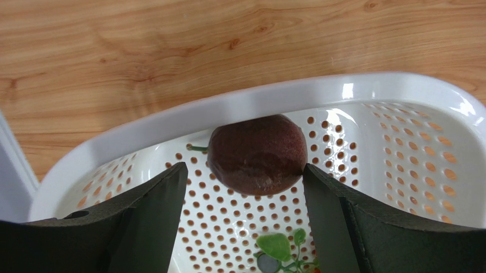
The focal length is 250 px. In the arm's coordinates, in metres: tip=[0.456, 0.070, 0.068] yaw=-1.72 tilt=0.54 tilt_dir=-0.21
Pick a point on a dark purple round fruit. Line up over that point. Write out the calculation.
Dark purple round fruit: at (257, 148)
Going straight down, the gripper lands at: (245, 170)
Gap right in the picture ≈ 0.007 m
Gap up in the picture ≈ 0.014 m
Picture right, in the arm's axes = (cos(yaw), sin(yaw)) = (cos(-1.72), sin(-1.72)) = (-0.149, -0.989)
Picture up, in the arm's axes = (-sin(yaw), cos(yaw)) = (0.989, -0.149)
Move = gap right × picture right + gap up × picture up = 0.007 × (-0.149, -0.989) + 0.014 × (0.989, -0.149) = (0.013, -0.009) m
New position = tip + move = (0.456, 0.070) + (0.013, -0.009) = (0.469, 0.061) m
Distance to move = √(0.013² + (-0.009)²) = 0.016 m
Lined up before the move (within 0.02 m)? 0.016 < 0.02, so yes
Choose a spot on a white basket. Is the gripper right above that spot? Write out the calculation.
White basket: at (392, 124)
Going straight down, the gripper lands at: (245, 170)
Gap right in the picture ≈ 0.103 m
Gap up in the picture ≈ 0.021 m
Picture right, in the arm's axes = (cos(yaw), sin(yaw)) = (cos(-1.72), sin(-1.72)) = (-0.149, -0.989)
Picture up, in the arm's axes = (-sin(yaw), cos(yaw)) = (0.989, -0.149)
Move = gap right × picture right + gap up × picture up = 0.103 × (-0.149, -0.989) + 0.021 × (0.989, -0.149) = (0.005, -0.105) m
New position = tip + move = (0.456, 0.070) + (0.005, -0.105) = (0.461, -0.035) m
Distance to move = √(0.005² + (-0.105)²) = 0.105 m
Lined up (within 0.02 m)? 0.105 ≥ 0.02, so no
